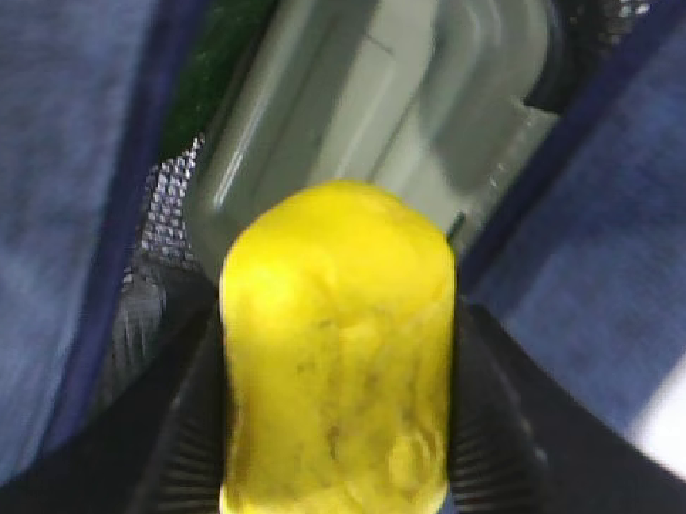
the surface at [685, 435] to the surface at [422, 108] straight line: 0.126 m
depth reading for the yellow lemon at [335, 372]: 0.104 m
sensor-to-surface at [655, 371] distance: 0.141 m
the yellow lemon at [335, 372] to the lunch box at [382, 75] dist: 0.108 m
